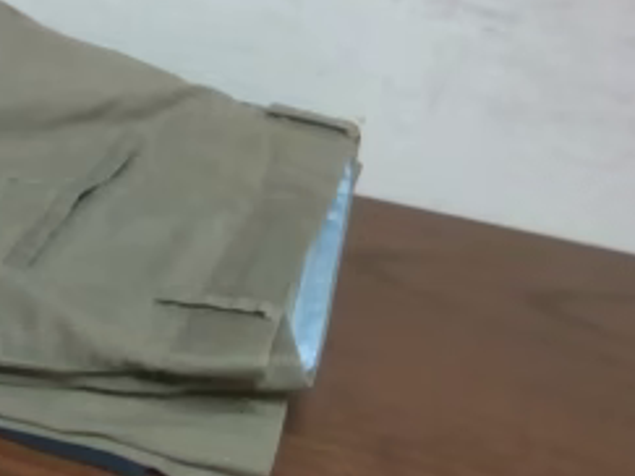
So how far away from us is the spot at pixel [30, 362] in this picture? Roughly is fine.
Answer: 307 mm
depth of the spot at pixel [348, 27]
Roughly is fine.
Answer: 566 mm
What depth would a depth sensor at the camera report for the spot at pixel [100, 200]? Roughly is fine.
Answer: 389 mm
